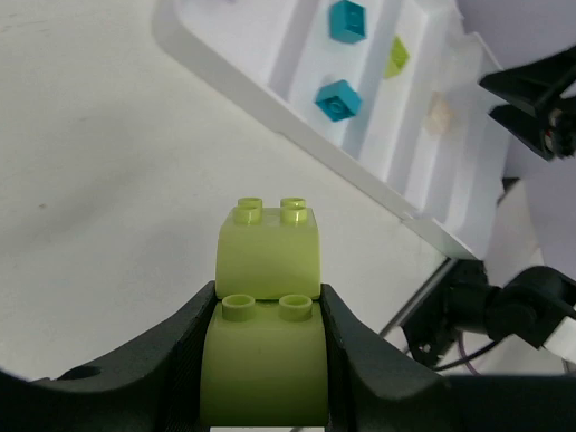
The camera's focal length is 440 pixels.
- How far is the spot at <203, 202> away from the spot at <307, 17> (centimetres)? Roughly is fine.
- Best guess: 20 cm.
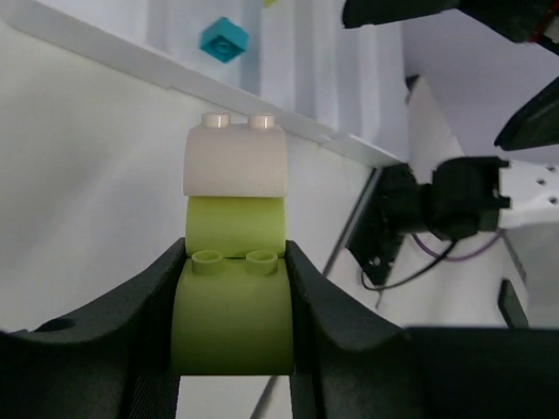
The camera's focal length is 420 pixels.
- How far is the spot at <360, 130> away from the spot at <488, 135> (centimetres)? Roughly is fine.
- Best guess: 38 cm.
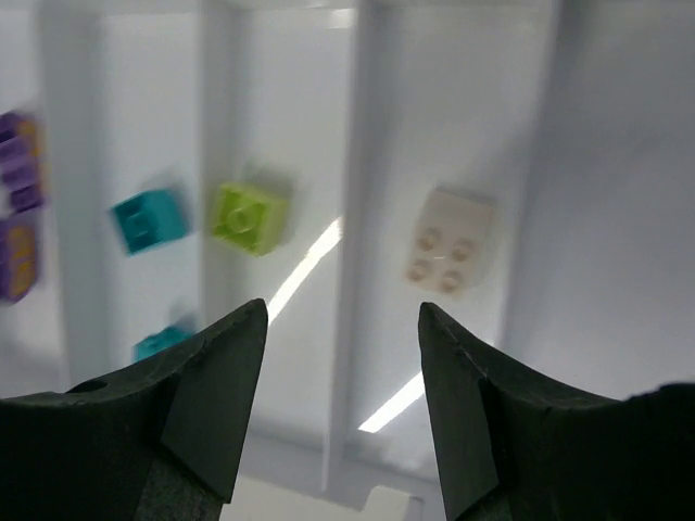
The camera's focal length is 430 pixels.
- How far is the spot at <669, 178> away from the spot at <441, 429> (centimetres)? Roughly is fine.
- Best guess: 16 cm.
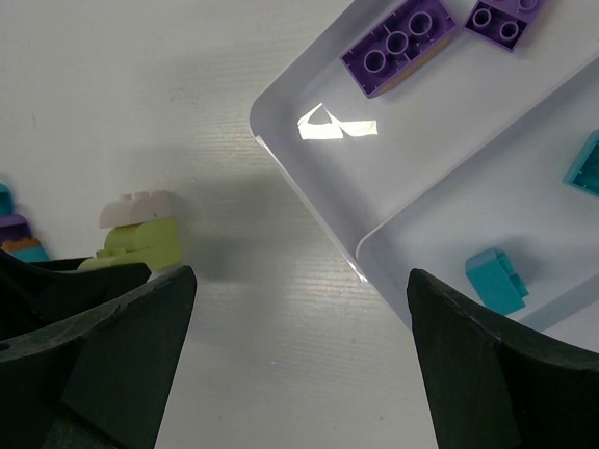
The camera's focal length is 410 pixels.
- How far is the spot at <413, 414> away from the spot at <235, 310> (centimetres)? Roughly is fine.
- Best guess: 16 cm.
